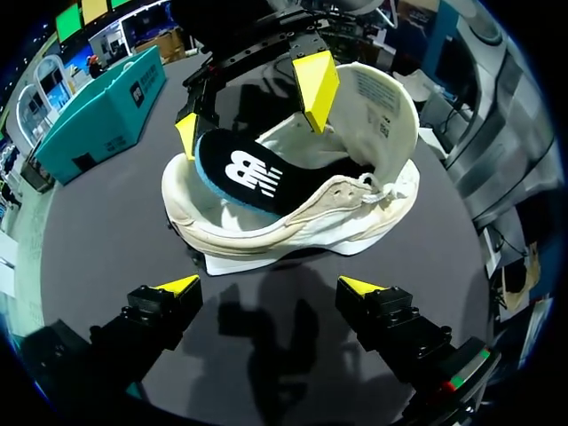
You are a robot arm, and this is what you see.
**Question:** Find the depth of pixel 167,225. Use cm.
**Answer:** 21.0

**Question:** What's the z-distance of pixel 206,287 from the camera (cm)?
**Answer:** 18.1

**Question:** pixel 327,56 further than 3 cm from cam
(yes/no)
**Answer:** Yes.

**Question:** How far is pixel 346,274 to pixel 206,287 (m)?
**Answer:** 0.154

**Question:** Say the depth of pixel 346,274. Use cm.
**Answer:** 19.1

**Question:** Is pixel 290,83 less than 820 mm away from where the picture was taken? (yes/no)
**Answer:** Yes.

